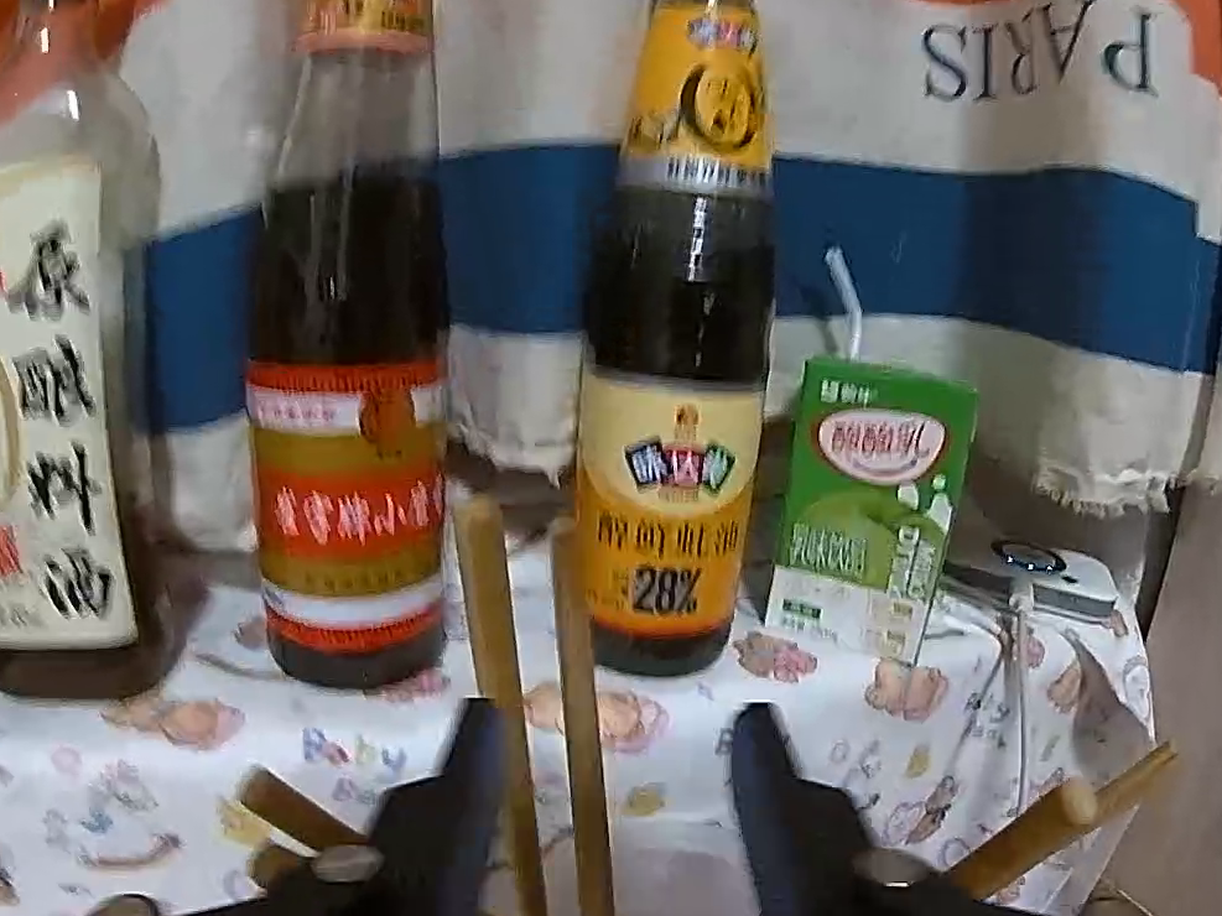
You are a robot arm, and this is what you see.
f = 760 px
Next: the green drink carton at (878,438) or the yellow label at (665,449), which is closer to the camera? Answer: the yellow label
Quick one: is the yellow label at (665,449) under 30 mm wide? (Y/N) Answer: N
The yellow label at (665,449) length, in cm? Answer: I'd guess 8.3 cm.
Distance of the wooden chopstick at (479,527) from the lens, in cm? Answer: About 12.3 cm from the camera.
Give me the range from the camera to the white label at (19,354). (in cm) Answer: About 15.6 cm.
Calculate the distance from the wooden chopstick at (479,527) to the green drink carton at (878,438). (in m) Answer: Around 0.183 m, point to point.
